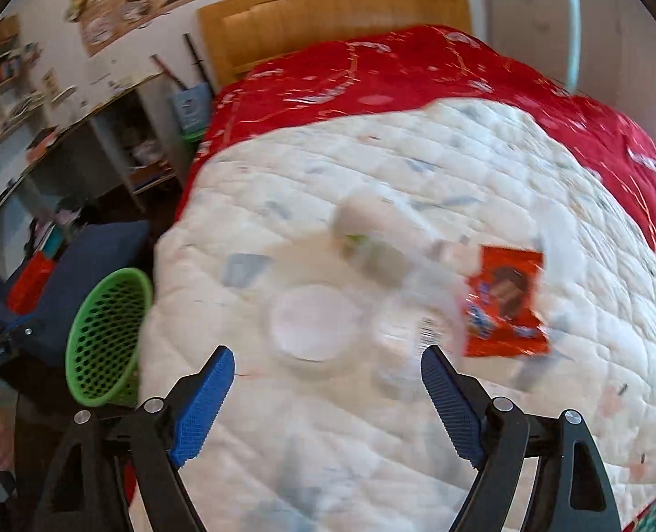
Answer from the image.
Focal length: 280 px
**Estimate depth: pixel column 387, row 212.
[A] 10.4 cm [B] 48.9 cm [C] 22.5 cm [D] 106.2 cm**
C

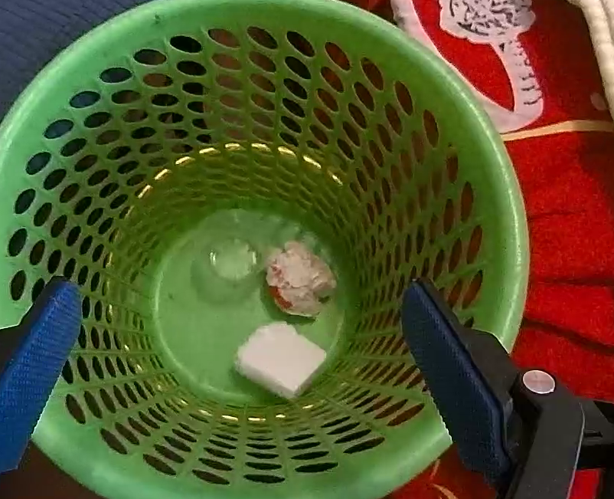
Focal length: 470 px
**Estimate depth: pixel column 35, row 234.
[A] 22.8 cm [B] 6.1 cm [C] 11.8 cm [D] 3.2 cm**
A

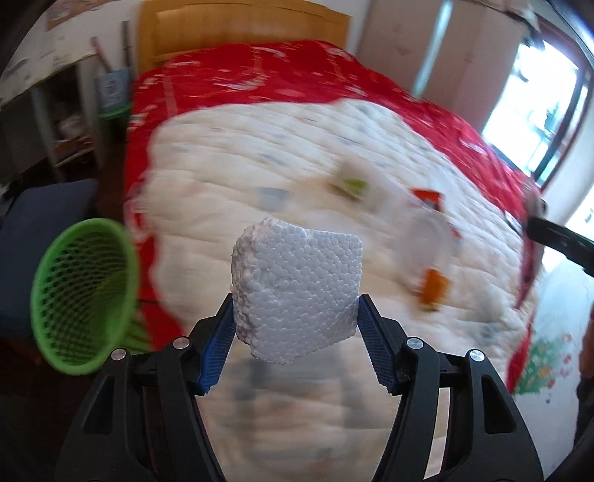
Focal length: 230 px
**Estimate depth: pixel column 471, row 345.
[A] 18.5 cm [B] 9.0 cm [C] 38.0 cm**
A

